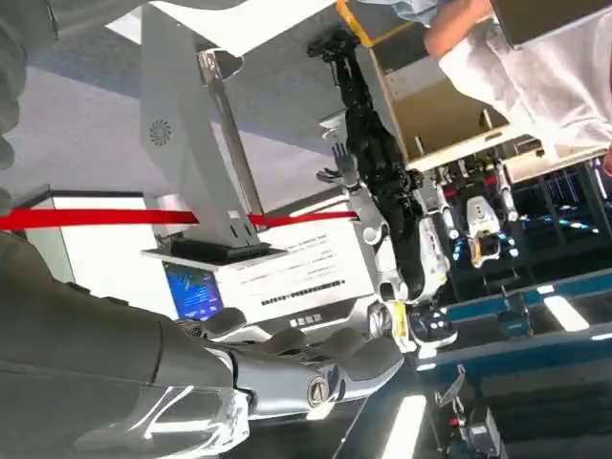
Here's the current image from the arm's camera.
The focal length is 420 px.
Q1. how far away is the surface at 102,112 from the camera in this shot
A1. around 2.326 meters

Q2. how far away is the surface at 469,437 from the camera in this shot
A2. around 2.050 meters

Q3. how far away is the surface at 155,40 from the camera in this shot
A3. around 1.499 meters

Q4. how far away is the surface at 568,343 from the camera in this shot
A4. around 3.681 meters

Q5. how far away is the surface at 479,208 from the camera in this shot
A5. around 4.411 meters

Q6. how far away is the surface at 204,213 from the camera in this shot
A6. around 1.439 meters

